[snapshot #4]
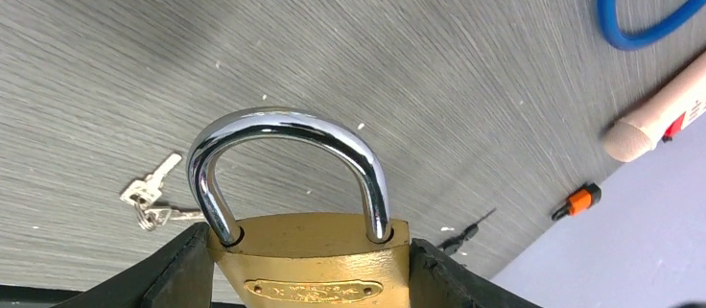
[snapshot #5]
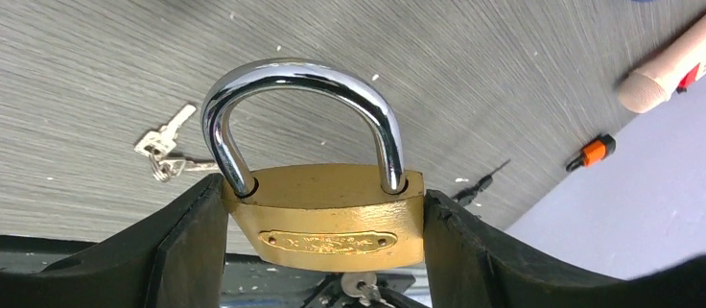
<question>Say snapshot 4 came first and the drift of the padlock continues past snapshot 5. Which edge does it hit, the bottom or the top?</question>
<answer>the top</answer>
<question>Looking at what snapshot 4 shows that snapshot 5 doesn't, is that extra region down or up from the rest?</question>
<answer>up</answer>
